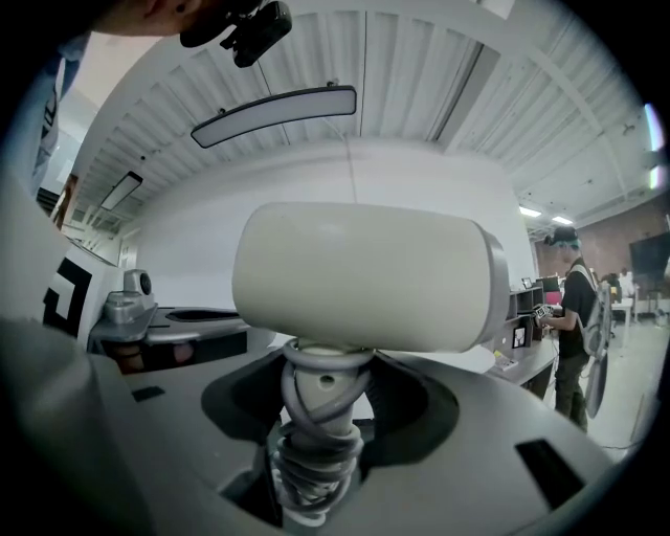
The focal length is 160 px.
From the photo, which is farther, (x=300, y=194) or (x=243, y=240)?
(x=300, y=194)

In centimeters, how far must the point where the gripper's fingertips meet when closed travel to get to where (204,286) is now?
153.2

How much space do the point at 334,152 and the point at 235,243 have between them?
116.7 cm

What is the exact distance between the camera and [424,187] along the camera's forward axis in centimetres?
114.6

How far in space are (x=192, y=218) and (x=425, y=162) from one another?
2.314 metres

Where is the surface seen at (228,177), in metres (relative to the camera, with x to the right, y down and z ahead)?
(-1.037, -0.893, 1.259)

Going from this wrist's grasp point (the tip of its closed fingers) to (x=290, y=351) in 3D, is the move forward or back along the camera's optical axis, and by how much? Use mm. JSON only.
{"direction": "back", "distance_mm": 34}

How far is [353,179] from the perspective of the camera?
118.0cm

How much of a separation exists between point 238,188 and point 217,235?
0.462 meters

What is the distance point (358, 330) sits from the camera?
61 millimetres

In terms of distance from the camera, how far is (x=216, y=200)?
1.234 meters

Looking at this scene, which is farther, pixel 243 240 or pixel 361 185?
pixel 361 185

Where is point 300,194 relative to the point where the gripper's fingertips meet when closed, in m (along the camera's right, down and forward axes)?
(-0.261, -0.648, 1.080)

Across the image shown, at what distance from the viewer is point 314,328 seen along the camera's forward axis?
6.4 cm

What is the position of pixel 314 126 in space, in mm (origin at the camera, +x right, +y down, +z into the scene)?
(-177, -1274, 1129)

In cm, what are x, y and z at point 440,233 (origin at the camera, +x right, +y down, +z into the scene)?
(4.4, -1.4, 5.8)

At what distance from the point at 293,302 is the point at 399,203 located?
51.39 inches

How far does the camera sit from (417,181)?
115.5cm

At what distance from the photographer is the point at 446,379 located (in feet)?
0.150

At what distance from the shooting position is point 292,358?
0.070 m

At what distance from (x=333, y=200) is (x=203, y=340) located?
123.1 cm

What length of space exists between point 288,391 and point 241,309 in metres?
0.048

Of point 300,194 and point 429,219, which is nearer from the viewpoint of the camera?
point 429,219

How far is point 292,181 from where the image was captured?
1.206 m

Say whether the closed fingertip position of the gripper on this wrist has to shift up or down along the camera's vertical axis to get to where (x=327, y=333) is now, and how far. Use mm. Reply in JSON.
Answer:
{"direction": "up", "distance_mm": 25}
